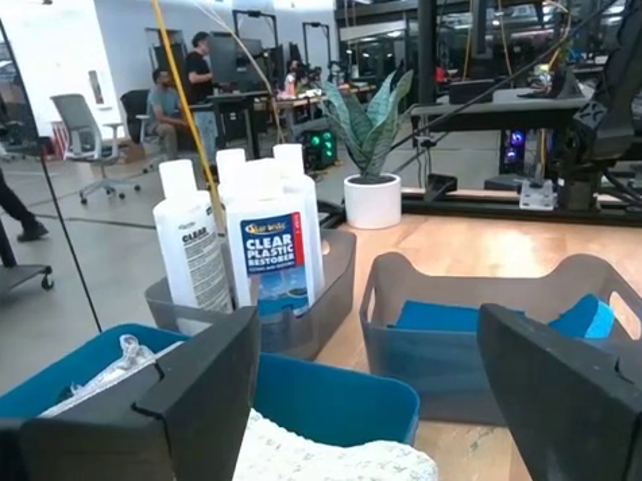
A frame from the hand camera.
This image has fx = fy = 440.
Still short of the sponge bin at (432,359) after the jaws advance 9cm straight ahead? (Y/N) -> Y
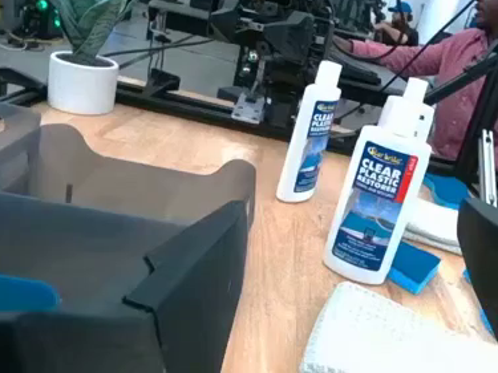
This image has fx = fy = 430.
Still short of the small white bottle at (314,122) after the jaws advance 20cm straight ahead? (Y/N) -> Y
